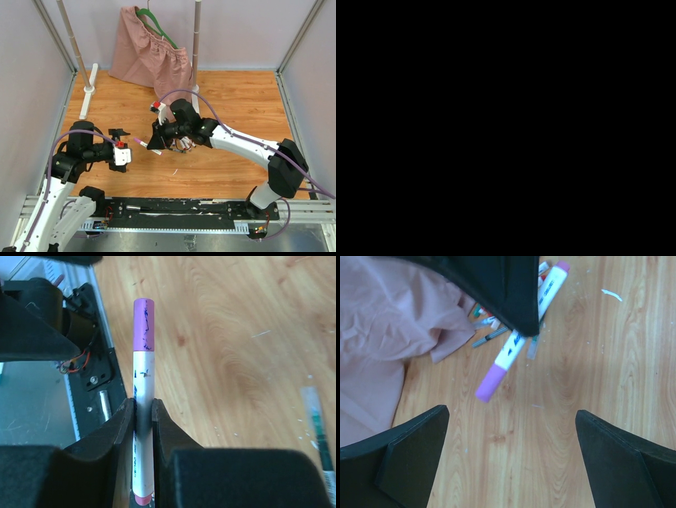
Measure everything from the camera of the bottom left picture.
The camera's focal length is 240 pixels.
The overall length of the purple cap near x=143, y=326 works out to 3.0 cm.
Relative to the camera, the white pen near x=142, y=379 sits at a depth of 13.7 cm.
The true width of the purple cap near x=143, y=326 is 1.2 cm.
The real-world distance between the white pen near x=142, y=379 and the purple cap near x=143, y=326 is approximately 3.0 cm.
